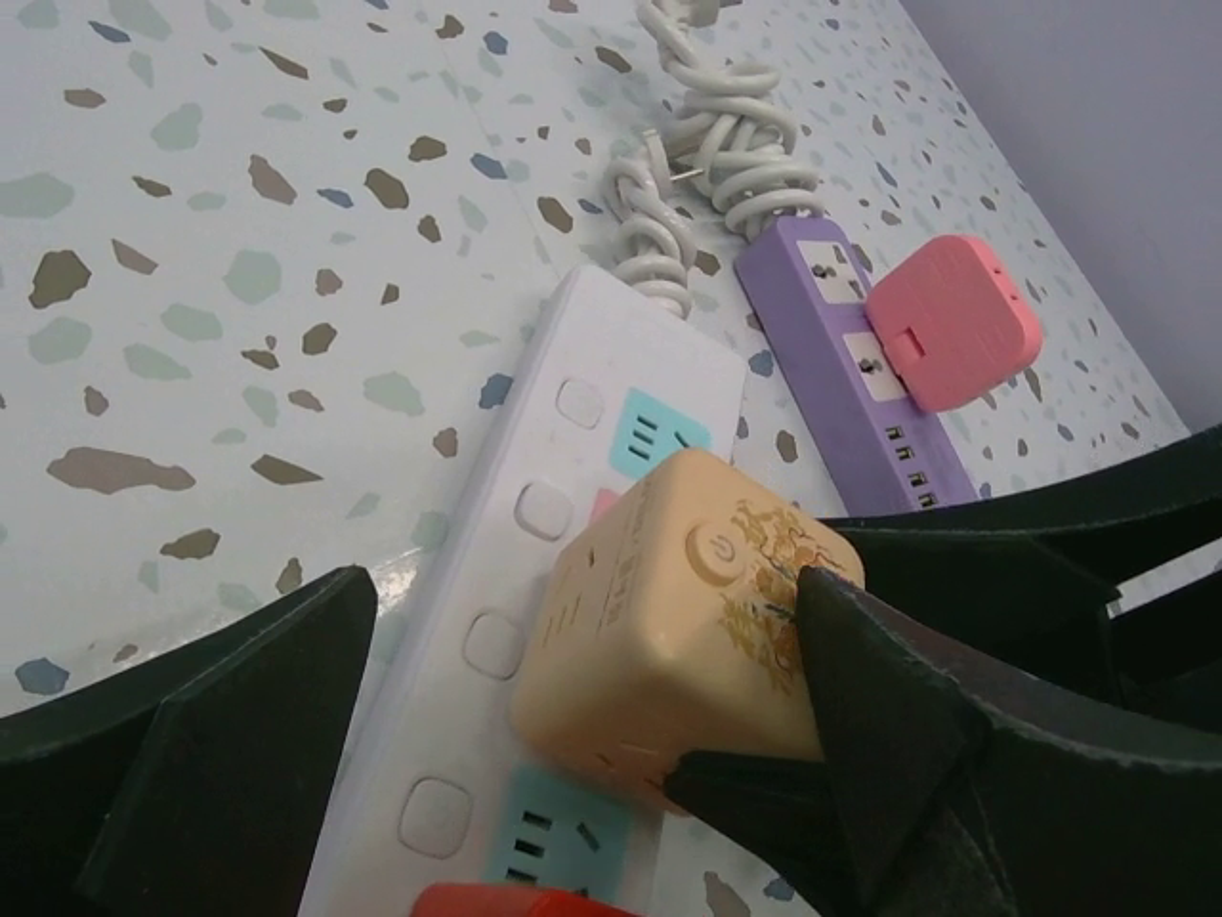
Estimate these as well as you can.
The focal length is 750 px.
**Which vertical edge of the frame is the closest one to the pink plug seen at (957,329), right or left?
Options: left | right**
right

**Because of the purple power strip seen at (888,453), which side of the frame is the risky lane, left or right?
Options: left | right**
right

